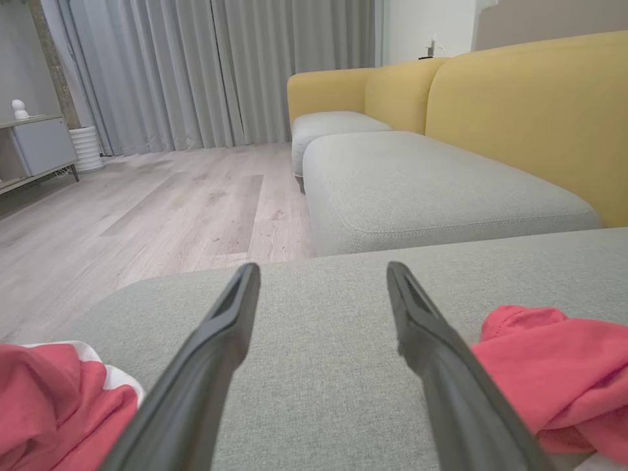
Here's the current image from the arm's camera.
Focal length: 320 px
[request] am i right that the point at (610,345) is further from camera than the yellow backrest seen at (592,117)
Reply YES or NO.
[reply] NO
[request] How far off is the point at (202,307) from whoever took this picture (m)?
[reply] 0.35 m
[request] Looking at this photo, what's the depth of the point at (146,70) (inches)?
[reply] 129 in
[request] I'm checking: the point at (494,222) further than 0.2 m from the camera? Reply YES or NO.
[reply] YES
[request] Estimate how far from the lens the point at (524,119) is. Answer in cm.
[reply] 89 cm
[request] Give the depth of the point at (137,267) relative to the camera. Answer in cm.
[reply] 122 cm
